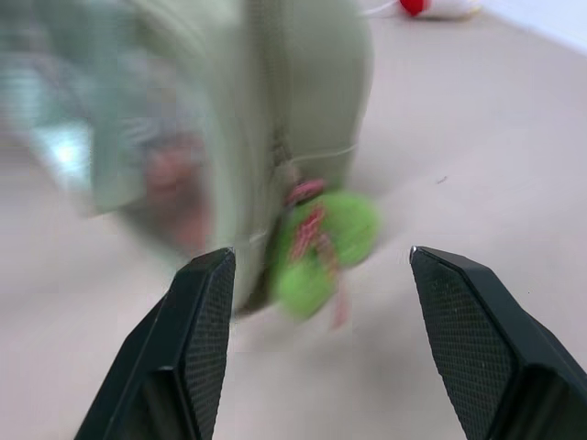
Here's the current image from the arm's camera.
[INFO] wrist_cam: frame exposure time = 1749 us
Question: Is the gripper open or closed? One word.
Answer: Open

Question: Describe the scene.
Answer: Two dark gripper fingers reach over a pale, plain surface. Near them is a grayish-green pouch with a clear panel and a zipper, with a fuzzy bright green item and a pinkish-red cord hanging by it. Part of a red and white object shows at the top edge, and the picture is rather blurry.

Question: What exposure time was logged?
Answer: 1749 us

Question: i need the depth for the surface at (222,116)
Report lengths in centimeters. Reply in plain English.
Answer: Looks like 12.1 cm.

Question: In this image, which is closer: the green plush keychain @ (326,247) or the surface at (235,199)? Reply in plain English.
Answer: The surface at (235,199), I think.

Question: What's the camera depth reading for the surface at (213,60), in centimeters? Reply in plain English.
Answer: Its depth is about 11.2 cm.

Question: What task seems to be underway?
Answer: The gripper seems to be reaching for a small fuzzy item attached to a bag or pouch.

